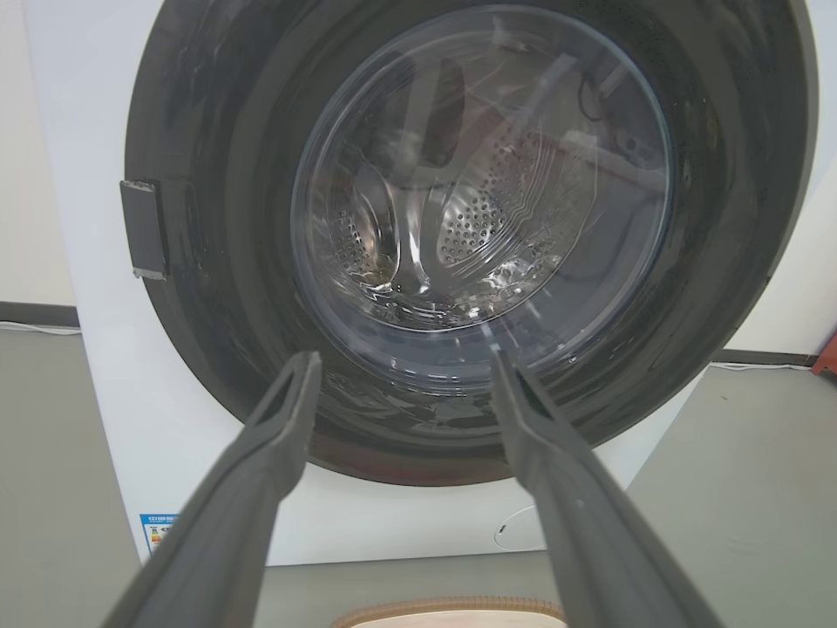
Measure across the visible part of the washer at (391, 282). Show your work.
Actual size ~ 53.9 cm
Endpoints: (73, 282), (765, 282)
Size in pixels = 765 - 73 = 692 px
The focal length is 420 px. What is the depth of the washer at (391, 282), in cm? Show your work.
Distance = focal length * actual size / size in pixels = 420 * 53.9 / 692 = 32.7 cm
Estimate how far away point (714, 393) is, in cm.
97.3
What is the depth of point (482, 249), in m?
0.374
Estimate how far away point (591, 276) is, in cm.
38.7
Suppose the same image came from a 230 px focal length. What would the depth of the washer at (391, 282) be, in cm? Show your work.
Distance = focal length * actual size / size in pixels = 230 * 53.9 / 692 = 17.9 cm
